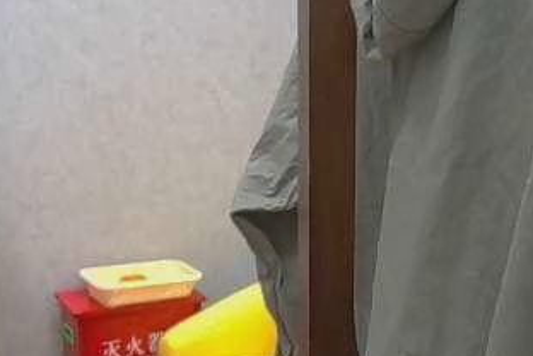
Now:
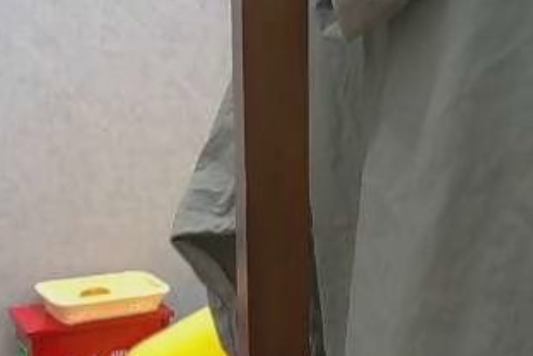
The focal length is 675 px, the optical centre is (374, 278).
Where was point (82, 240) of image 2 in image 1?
[121, 231]
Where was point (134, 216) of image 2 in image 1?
[168, 209]
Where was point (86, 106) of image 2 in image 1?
[126, 107]
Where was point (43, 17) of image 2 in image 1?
[89, 24]
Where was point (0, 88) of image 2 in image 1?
[50, 89]
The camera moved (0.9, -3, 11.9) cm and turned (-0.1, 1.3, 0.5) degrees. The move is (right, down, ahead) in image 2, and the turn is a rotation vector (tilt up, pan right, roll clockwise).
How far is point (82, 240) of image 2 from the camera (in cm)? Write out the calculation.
In image 1: (121, 231)
Lens distortion: small
Corrected for the turn = (121, 231) rotated by (0.1, -1.3, -0.5) degrees = (103, 232)
Disparity in x = 103 − 82 = 21 px
Pixels from centre = 103 − 374 = -271 px
Depth = (focal length × move right − pixels from centre × move ahead) ÷ disparity = (675 × 0.9 − (-271) × 11.9) ÷ 21 = (607.5 − (-3224.9)) ÷ 21 = 3832.4 ÷ 21 = 182.5 cm
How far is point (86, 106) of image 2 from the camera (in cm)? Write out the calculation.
In image 1: (126, 107)
Lens distortion: small
Corrected for the turn = (126, 107) rotated by (0.1, -1.3, -0.5) degrees = (107, 107)
Disparity in x = 107 − 86 = 21 px
Pixels from centre = 107 − 374 = -267 px
Depth = (focal length × move right − pixels from centre × move ahead) ÷ disparity = (675 × 0.9 − (-267) × 11.9) ÷ 21 = (607.5 − (-3177.3)) ÷ 21 = 3784.8 ÷ 21 = 180.2 cm
